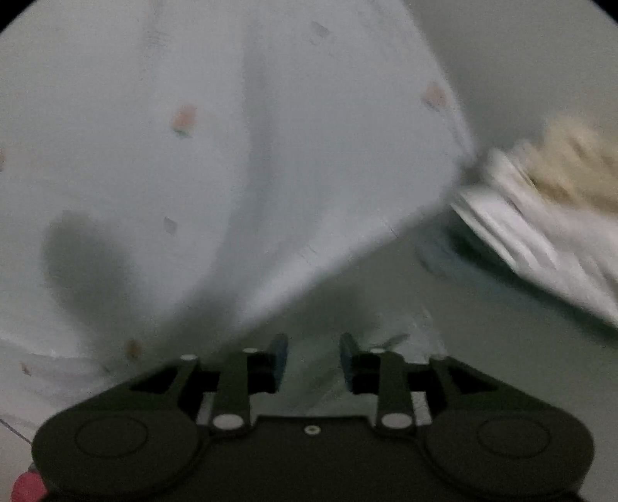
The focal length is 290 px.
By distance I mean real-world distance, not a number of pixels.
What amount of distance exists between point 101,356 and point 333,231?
707mm

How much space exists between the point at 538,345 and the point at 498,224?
16.8 cm

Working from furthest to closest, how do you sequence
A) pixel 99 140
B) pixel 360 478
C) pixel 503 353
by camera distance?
pixel 99 140 → pixel 503 353 → pixel 360 478

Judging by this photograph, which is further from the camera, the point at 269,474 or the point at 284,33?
the point at 284,33

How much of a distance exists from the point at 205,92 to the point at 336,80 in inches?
10.56

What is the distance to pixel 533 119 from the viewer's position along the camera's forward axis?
356 millimetres

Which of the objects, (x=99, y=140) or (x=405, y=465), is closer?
(x=405, y=465)

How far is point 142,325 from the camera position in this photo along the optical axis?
0.602m

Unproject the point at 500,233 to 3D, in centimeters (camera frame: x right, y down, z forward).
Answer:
(23.3, -4.1, 30.7)

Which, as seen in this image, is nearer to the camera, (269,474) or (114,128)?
(269,474)

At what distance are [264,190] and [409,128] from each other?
1.165ft

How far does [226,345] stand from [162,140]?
49.7 centimetres

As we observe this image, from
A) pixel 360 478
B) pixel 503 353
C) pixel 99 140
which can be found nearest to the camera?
pixel 360 478

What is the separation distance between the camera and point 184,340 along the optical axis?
0.645 m

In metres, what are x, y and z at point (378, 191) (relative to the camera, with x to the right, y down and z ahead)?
(0.142, -0.166, 0.619)

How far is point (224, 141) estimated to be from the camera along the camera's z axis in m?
0.508

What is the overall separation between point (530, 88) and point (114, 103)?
79.3 cm

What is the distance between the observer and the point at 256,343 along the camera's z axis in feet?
2.053

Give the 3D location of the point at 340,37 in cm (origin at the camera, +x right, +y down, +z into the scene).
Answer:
(5.4, -48.8, 47.1)

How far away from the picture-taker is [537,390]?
0.789 ft

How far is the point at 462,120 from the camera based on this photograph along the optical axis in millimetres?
530

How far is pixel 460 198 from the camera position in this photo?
379mm

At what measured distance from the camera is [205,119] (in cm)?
48.2
